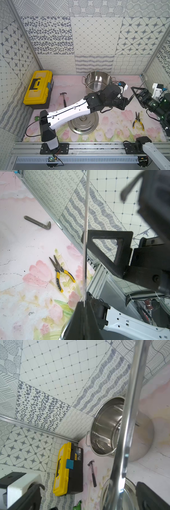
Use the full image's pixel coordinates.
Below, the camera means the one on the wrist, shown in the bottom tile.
Query: Estimate how much forward motion is left before the fingertips draw even with the handle seen at (127, 419).
Result: 1.6 cm
Query: Find the gripper-frame vertical offset from the pointing axis to the handle seen at (127, 419).
Result: 5.8 cm up
Query: Should you shift left or right to be lined up with the handle seen at (127, 419)?
Result: right
